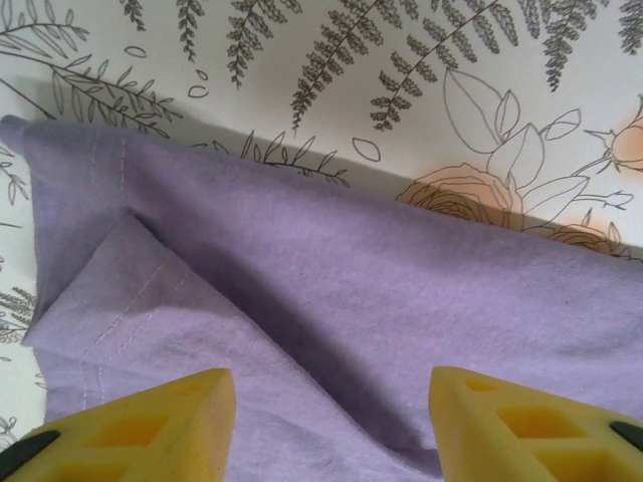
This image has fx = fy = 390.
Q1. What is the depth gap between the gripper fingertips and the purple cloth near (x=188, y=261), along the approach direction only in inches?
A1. Around 1.2 inches.

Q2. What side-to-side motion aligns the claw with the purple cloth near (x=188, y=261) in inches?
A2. Left by 1.6 inches.

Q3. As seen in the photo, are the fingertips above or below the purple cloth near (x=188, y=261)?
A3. Below.

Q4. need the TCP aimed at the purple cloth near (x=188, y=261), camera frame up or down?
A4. Up.

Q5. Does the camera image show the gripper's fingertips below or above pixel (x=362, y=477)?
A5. Above.

